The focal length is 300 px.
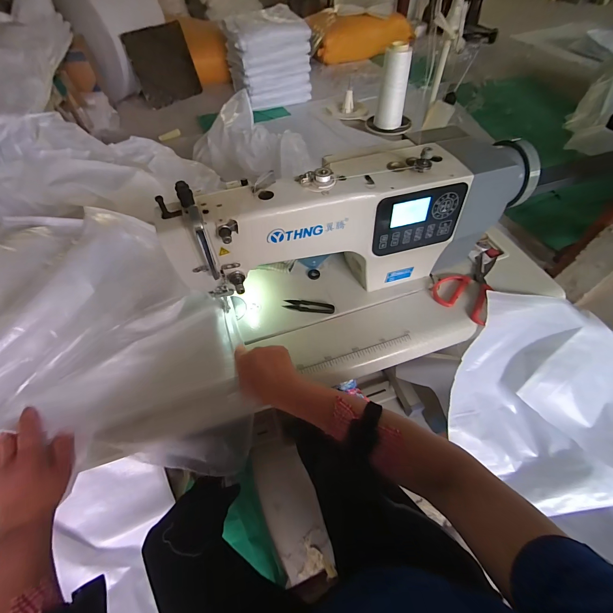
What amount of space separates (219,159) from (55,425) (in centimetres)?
177.6

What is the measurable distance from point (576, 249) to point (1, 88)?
9.551ft

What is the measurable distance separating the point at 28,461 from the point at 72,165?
3.624ft

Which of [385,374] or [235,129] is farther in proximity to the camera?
[235,129]

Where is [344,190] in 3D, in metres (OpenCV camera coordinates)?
(0.054, -0.165, 0.433)

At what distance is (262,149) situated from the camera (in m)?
1.687

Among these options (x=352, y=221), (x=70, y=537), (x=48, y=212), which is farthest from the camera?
(x=48, y=212)

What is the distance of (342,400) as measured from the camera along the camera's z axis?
1.344ft

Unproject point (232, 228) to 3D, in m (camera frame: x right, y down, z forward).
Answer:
(-0.097, -0.102, 0.397)

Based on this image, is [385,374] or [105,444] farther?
[385,374]

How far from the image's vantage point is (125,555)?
2.480ft

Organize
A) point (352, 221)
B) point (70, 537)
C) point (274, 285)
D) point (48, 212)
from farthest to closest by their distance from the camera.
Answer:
point (48, 212)
point (70, 537)
point (274, 285)
point (352, 221)

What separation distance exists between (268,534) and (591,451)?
921 millimetres

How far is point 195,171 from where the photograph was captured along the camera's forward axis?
1.671 metres

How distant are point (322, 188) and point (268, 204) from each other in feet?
0.273

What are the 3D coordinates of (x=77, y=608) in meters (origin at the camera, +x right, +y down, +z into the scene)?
(-0.261, 0.345, 0.347)

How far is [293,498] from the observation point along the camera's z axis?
3.383 ft

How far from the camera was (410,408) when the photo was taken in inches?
45.64

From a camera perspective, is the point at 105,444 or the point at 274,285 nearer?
the point at 105,444

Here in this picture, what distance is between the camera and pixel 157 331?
20.34 inches

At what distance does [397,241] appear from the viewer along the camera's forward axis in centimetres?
49.7

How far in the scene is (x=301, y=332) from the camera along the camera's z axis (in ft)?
1.829

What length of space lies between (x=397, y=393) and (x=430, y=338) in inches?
28.98
